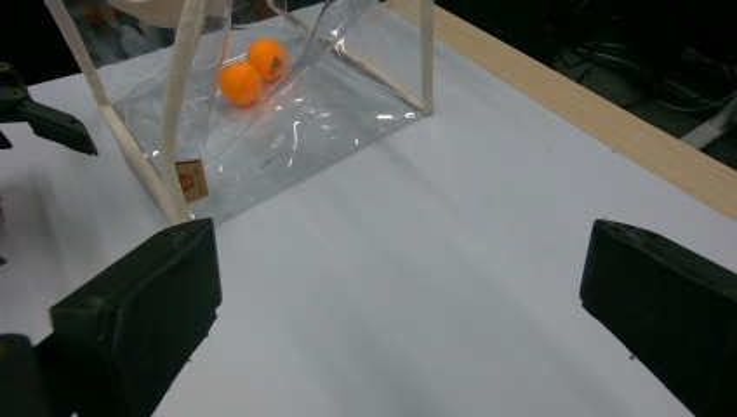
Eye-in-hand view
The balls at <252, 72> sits three hundred sixty-five millimetres from the camera.
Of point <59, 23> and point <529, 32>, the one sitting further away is point <529, 32>.
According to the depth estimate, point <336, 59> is four hundred thirty millimetres from the camera.
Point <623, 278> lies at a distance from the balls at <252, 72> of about three hundred sixty-two millimetres.
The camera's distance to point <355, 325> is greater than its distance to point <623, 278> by one hundred sixty-one millimetres.
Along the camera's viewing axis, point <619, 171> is three hundred twenty-six millimetres out.
